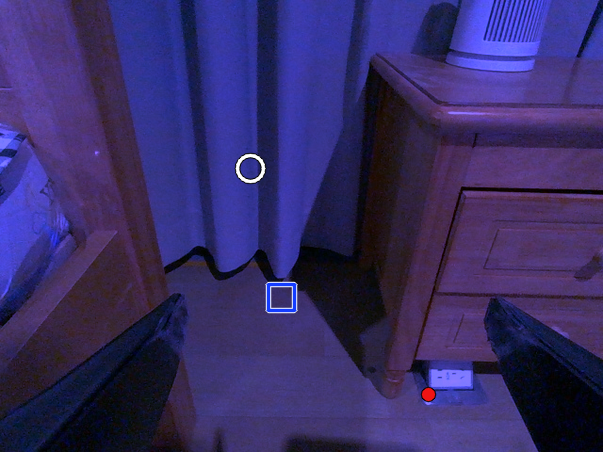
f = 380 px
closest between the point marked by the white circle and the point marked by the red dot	point marked by the red dot
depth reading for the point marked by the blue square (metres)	0.87
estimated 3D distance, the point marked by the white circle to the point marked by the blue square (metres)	0.30
